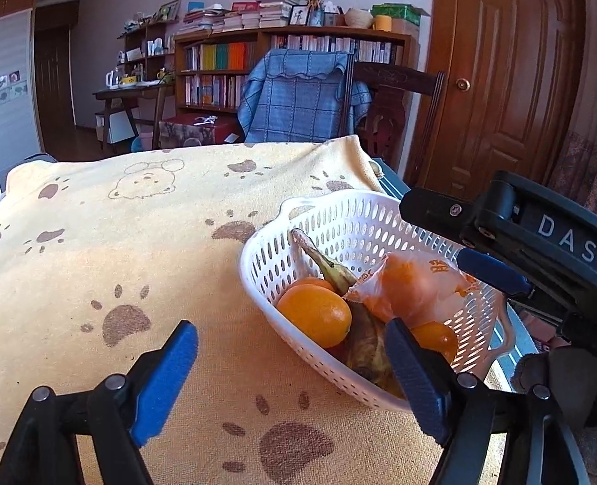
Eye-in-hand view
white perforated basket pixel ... (x=339, y=228)
